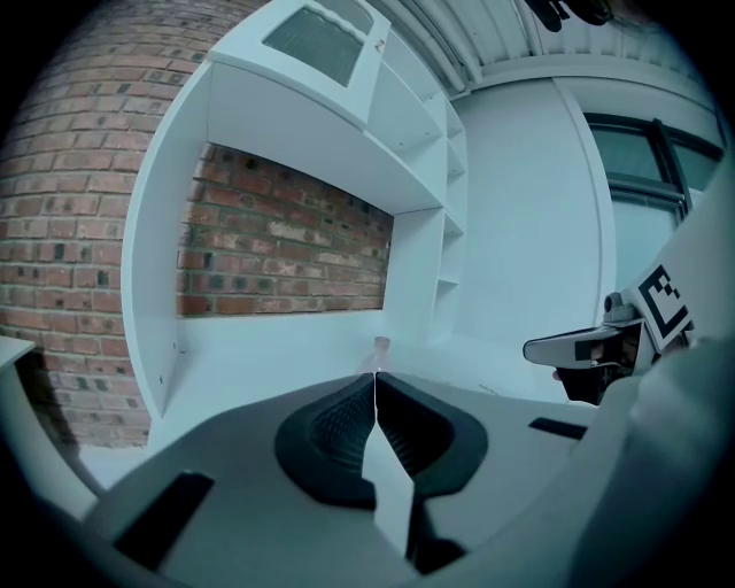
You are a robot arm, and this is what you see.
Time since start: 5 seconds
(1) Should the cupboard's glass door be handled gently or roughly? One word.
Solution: Gently
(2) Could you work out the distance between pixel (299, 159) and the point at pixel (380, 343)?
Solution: 48.5 cm
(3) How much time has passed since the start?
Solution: 5 seconds have passed since the start.
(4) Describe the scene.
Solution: A white shelving unit with open compartments and a glass-fronted cupboard stands against a red brick wall. A gripper with dark jaws is in the foreground, and another device with a black and white square marker is on the right. A window with dark frames is also visible on the right.
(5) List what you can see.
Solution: I can see a brick wall, a white shelving unit, a glass-fronted cupboard, a dark-framed window, and gripper parts.
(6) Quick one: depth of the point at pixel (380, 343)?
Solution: 32.6 cm
